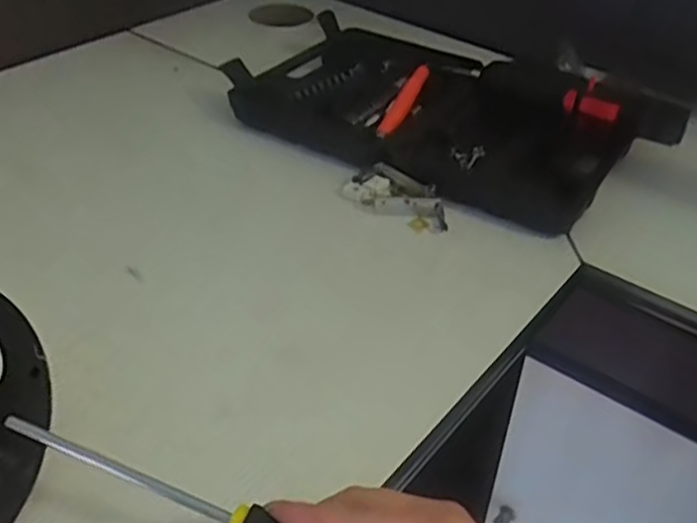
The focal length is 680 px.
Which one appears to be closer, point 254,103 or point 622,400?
point 622,400

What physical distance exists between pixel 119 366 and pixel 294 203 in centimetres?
23.1

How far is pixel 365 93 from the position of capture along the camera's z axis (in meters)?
0.67

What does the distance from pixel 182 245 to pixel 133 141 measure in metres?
0.12

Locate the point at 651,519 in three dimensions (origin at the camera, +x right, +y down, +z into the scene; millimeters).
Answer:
(263, 223, 559)

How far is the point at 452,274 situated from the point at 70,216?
0.39 metres

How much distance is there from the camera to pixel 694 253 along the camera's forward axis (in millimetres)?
535

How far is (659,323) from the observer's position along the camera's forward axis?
0.48m

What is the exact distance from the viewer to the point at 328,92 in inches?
25.01

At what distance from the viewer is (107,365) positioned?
0.66 m

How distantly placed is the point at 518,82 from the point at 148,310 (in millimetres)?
410

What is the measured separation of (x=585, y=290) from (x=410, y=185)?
163mm

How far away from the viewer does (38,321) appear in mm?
670

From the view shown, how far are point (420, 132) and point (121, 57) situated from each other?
37.5cm

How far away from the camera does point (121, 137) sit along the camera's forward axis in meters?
0.70

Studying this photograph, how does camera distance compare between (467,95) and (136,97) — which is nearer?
(467,95)

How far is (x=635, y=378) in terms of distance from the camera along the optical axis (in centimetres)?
54.6

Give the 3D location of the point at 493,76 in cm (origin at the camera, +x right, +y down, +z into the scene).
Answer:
(13.9, -17.5, 65.3)

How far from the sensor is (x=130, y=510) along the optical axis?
34.0 centimetres

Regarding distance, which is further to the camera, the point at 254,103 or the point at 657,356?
the point at 254,103

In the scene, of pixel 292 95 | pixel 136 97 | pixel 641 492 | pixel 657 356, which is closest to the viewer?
pixel 657 356

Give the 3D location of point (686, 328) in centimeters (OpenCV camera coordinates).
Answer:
(23.9, 4.7, 46.2)

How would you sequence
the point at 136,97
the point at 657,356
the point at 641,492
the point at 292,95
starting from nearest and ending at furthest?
1. the point at 657,356
2. the point at 641,492
3. the point at 292,95
4. the point at 136,97
